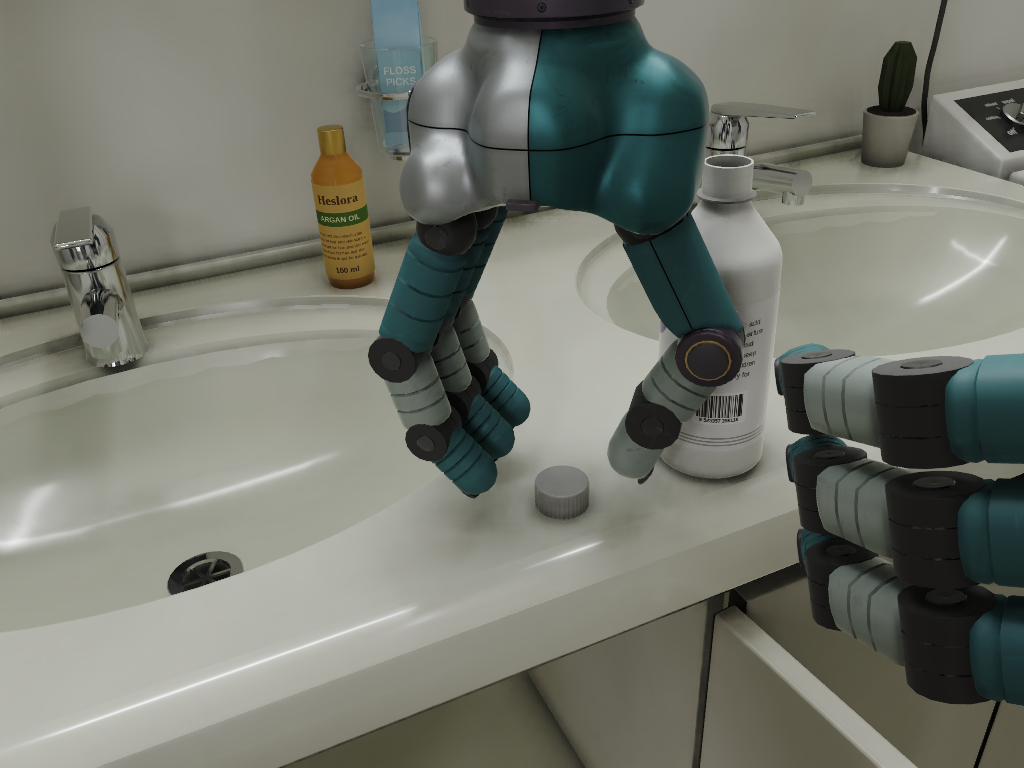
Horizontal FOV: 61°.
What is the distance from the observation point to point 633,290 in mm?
895

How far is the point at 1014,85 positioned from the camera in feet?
3.89

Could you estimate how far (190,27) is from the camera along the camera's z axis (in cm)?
79.9

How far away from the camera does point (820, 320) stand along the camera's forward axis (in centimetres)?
99.4

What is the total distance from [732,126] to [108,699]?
788mm

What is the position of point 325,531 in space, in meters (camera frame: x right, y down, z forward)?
(-0.155, 0.123, 0.727)

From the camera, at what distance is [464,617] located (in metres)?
0.48

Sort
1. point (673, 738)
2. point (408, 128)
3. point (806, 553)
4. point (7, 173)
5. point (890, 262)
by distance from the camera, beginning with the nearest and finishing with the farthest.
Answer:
point (806, 553) < point (408, 128) < point (673, 738) < point (7, 173) < point (890, 262)

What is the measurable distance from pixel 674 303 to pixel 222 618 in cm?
29.6

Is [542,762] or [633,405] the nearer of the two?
[633,405]

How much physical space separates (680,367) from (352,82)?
1.871ft

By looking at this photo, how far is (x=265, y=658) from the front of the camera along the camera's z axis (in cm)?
45.2

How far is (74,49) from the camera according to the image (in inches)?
30.28

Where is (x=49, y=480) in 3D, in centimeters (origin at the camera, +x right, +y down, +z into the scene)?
(-38.6, 8.0, 72.9)

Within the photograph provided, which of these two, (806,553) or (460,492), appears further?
(460,492)

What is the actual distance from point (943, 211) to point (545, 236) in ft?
1.54

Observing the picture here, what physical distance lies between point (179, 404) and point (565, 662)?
47.3 centimetres

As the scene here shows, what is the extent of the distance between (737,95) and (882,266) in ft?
0.90

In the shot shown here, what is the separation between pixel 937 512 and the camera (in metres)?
0.25

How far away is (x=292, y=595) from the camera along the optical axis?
1.607ft

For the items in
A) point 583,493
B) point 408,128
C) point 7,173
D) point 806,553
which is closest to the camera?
point 806,553

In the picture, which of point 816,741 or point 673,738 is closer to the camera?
point 816,741

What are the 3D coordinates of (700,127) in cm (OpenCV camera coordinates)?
(8.6, -11.8, 40.1)
